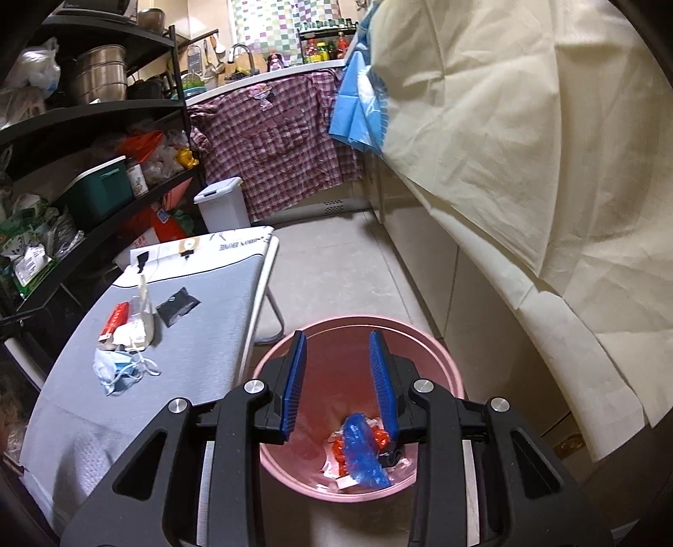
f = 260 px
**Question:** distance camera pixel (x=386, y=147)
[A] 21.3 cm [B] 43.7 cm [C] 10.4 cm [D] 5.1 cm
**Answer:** [B]

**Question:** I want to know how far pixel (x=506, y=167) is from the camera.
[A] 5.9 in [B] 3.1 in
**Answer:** [A]

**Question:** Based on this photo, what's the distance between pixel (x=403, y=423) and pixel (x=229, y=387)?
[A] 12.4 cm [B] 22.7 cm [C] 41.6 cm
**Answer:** [B]

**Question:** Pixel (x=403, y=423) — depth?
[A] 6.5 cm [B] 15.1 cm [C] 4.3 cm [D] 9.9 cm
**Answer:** [A]

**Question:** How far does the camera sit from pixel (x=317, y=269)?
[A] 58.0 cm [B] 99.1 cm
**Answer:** [B]

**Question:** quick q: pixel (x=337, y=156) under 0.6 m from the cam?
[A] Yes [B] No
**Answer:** [B]

